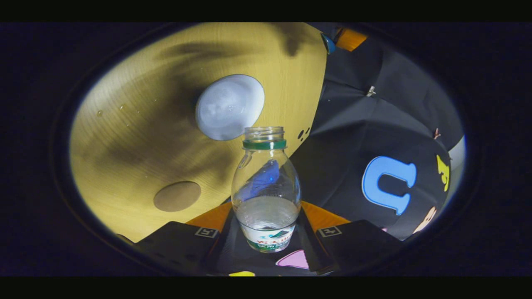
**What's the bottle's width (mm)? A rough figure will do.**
Approximately 57 mm

